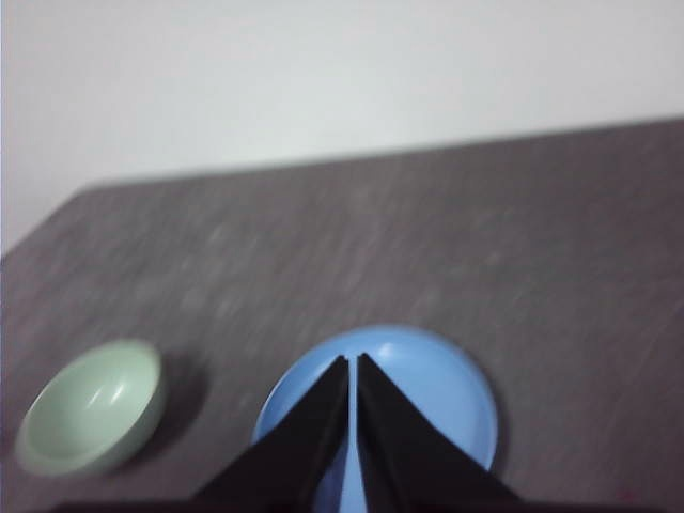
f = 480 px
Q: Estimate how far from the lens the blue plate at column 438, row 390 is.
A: Roughly 43 centimeters.
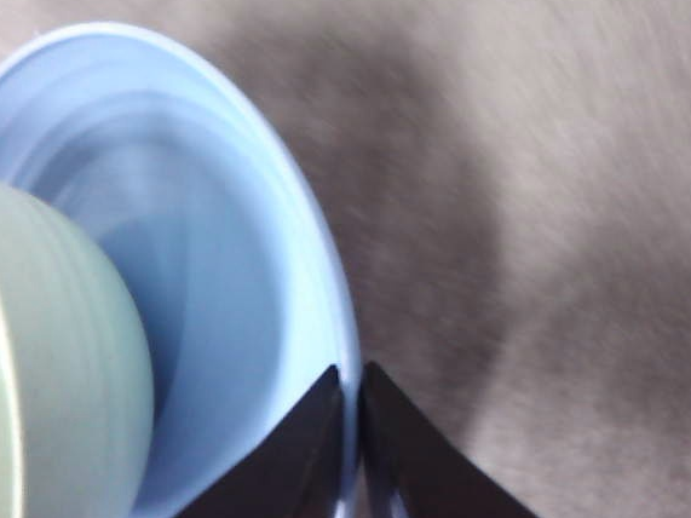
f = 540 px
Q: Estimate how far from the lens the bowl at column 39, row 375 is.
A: Roughly 11 centimeters.
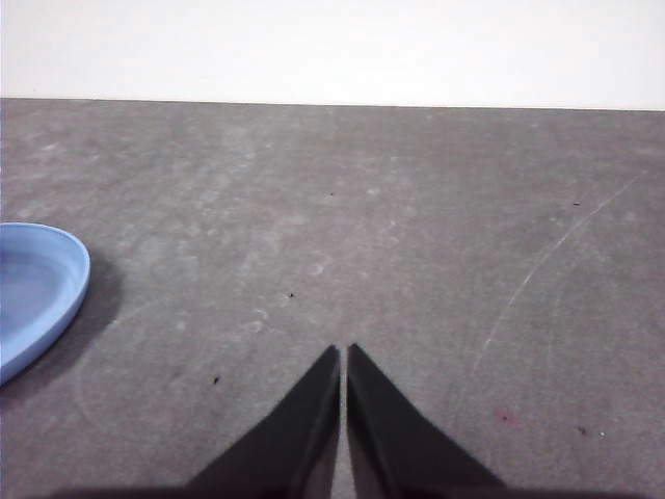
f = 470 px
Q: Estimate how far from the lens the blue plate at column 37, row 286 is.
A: Roughly 34 centimeters.
